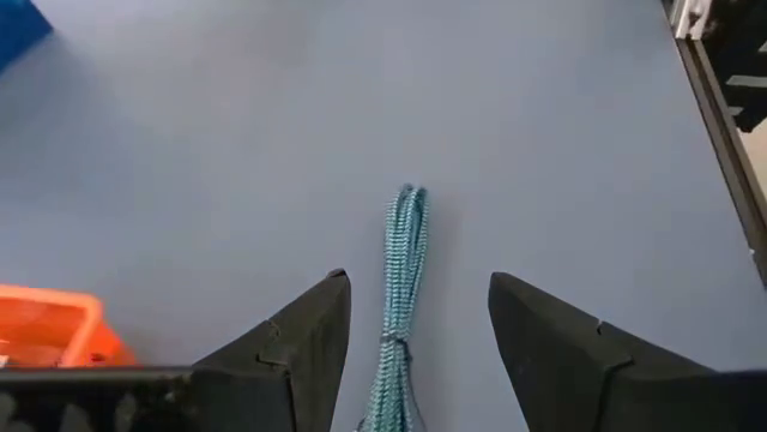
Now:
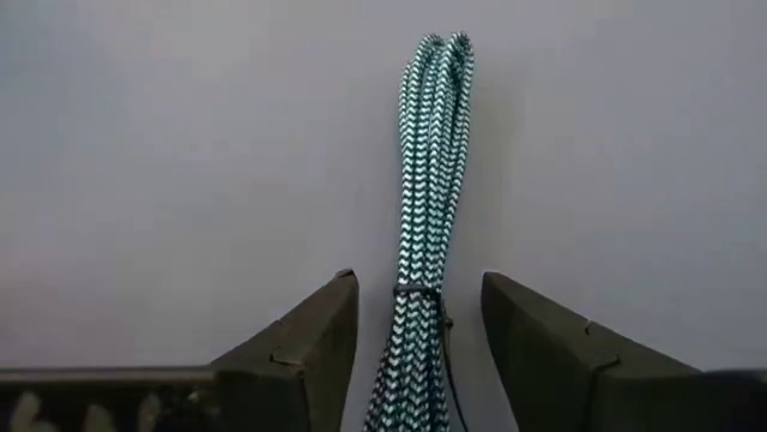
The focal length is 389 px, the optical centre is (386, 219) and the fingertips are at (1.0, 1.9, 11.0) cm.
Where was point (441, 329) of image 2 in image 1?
[407, 363]
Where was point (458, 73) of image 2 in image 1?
[421, 206]
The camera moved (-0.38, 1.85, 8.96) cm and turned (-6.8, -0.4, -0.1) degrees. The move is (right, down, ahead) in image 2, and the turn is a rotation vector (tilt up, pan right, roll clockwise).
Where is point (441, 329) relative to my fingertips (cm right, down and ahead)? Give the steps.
In image 1: (407, 363)
Lens distortion: small
With the camera's turn undone = (407, 363) rotated by (6.8, 0.4, 0.1) degrees = (409, 313)
Disparity in x = 409 - 441 = -32 px
Pixels from centre = 409 - 386 = 23 px
Depth = (focal length × move right - pixels from centre × move ahead) / disparity = (389 × (-0.38) - 23 × 8.96) / (-32) = (-147.82 - 206.08) / (-32) = -353.9 / (-32) = 11.1 cm
Right of the camera = (x - centre x) × depth / focal length = (441 - 386) × 11.1 / 389 = 1.6 cm
Down from the camera = (y - centre y) × depth / focal length = (329 - 219) × 11.1 / 389 = 3.1 cm
From the fingertips = (right, down, depth) - fingertips = (1.6, 3.1, 11.1) - (1.0, 1.9, 11.0) = (0.6, 1.2, 0.1) cm
Would the fingertips close on that exact spot? maybe
